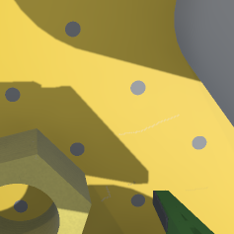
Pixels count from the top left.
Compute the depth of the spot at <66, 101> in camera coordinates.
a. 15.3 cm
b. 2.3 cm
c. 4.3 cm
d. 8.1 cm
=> a. 15.3 cm
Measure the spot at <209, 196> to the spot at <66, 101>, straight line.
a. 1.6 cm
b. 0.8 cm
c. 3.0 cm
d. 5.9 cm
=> d. 5.9 cm
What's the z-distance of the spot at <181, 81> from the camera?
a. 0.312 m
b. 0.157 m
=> b. 0.157 m
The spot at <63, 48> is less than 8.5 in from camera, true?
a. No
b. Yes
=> b. Yes
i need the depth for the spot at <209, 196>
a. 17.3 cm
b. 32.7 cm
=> a. 17.3 cm
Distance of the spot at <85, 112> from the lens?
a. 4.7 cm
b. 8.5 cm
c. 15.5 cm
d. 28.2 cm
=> c. 15.5 cm
